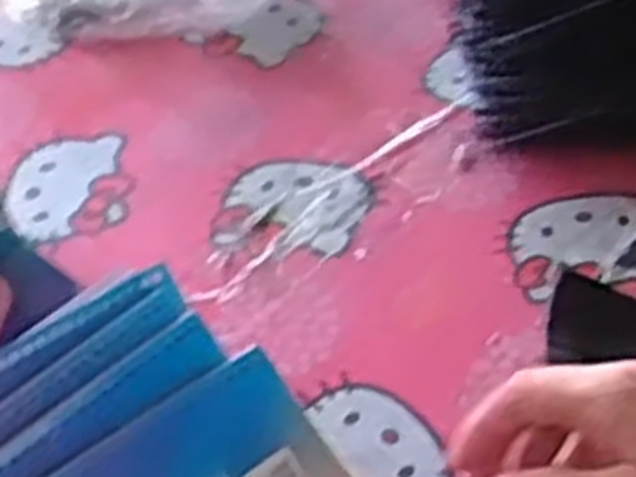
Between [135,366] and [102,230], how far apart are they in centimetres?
17.9

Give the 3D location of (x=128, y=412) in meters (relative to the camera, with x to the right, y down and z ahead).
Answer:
(-0.076, 0.070, 0.493)

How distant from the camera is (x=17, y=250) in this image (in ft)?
1.852

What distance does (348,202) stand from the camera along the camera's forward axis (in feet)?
2.147

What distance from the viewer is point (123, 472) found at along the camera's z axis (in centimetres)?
48.2

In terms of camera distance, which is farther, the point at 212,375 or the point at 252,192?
the point at 252,192

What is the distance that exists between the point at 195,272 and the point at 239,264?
23mm

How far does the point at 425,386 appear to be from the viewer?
0.569 meters

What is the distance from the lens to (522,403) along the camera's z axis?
0.452 metres

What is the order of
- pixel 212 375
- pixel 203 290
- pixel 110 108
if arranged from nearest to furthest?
pixel 212 375
pixel 203 290
pixel 110 108

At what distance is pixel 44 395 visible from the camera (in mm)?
491

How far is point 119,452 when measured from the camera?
0.484 meters

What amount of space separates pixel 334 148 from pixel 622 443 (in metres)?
0.309

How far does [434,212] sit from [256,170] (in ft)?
0.346

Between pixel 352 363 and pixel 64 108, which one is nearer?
pixel 352 363

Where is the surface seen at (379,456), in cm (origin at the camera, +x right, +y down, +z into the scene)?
(2.8, 9.7, 54.5)

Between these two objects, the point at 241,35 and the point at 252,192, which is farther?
the point at 241,35

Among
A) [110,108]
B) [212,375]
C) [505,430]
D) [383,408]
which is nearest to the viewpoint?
[505,430]

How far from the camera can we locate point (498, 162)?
0.661 m

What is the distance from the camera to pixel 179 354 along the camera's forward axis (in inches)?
19.93

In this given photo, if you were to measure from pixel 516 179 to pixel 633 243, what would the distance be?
7.5 cm

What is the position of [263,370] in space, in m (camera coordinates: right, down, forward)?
(-0.023, 0.055, 0.512)

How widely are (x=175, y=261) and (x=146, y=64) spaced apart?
165 millimetres
